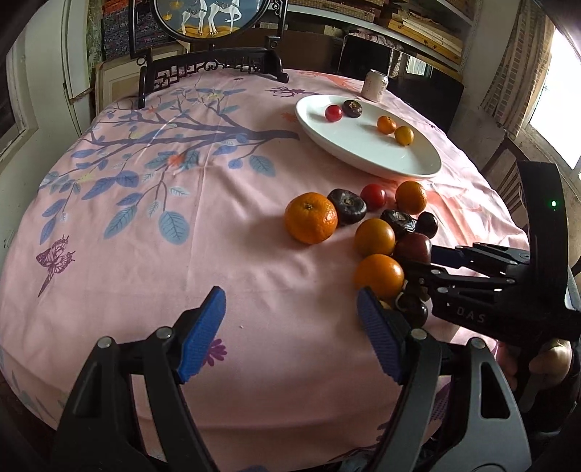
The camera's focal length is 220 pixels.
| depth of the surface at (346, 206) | 20 centimetres |
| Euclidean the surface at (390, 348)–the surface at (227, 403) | 11 centimetres |
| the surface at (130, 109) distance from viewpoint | 35 centimetres |
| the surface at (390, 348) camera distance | 7 centimetres |
